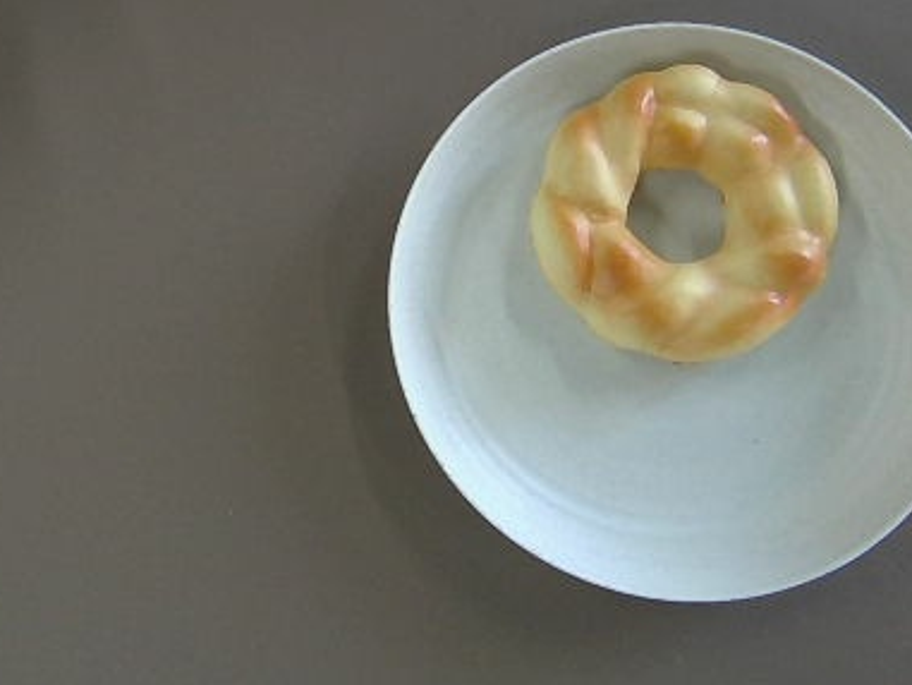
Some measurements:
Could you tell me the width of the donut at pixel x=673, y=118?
About 10.2 cm
